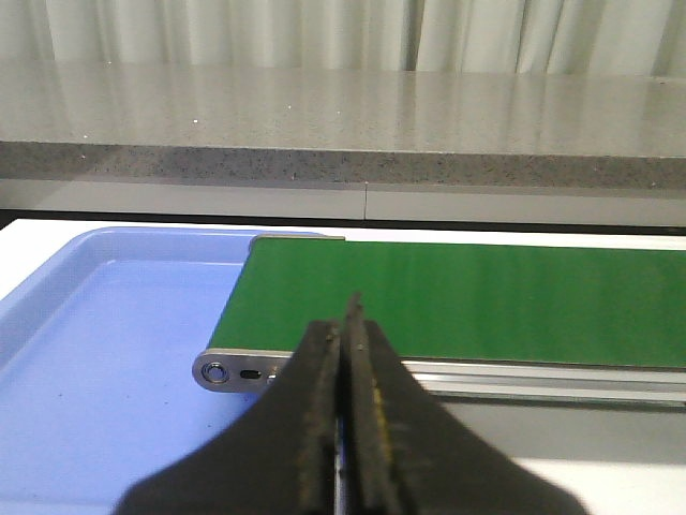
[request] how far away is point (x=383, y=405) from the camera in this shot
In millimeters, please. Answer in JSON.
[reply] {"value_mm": 80}
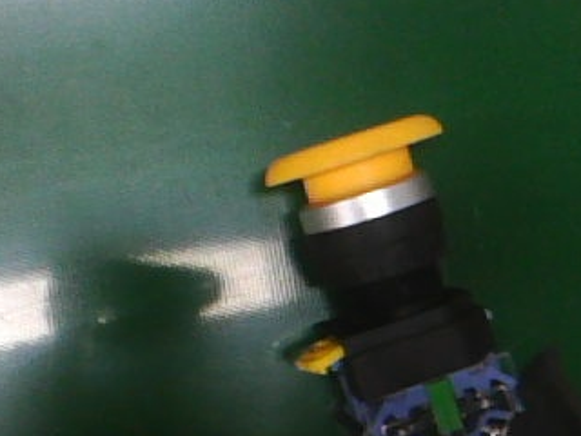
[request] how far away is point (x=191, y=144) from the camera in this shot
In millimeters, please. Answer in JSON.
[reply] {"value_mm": 208}
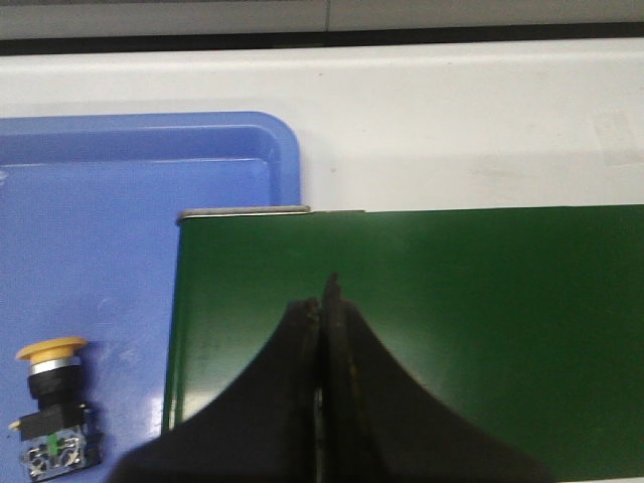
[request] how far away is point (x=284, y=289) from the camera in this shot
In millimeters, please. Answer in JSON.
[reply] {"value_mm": 278}
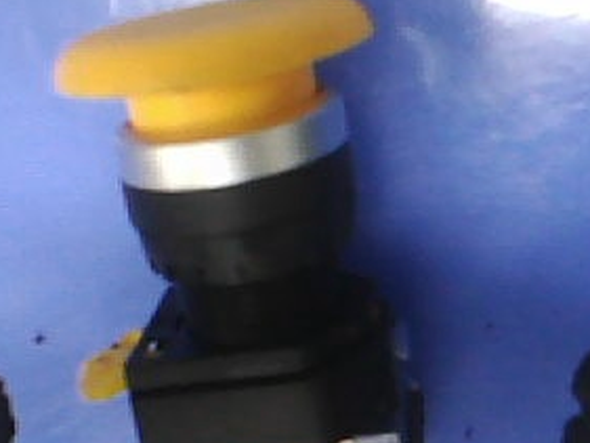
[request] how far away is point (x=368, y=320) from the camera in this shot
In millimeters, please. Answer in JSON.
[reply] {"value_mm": 129}
